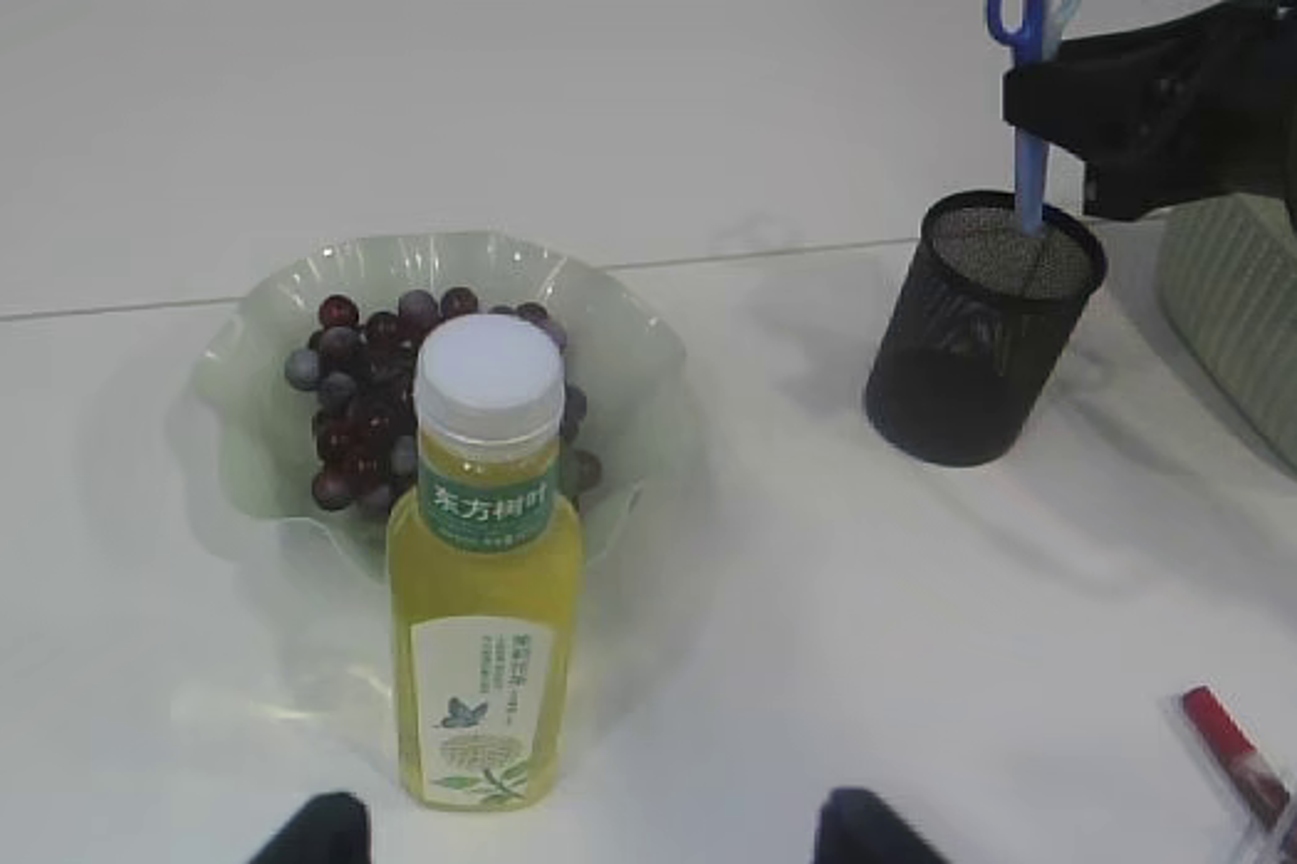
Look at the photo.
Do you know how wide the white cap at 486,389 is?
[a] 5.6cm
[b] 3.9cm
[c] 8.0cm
b
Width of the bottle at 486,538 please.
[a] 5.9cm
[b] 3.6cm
a
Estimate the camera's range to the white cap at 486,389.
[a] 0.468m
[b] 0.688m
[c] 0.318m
c
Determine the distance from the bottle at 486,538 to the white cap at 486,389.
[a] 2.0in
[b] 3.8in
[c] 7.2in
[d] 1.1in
a
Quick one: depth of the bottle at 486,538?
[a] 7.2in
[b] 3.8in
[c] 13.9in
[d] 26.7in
c
